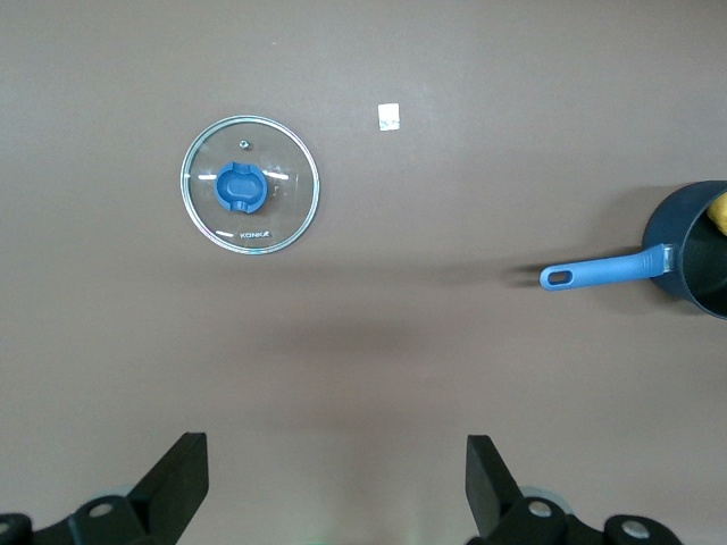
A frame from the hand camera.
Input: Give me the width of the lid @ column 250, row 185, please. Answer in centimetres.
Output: 17
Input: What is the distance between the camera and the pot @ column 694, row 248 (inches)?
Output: 23
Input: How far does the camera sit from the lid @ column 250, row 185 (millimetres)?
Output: 515
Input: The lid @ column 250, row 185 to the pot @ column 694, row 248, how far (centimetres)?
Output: 59
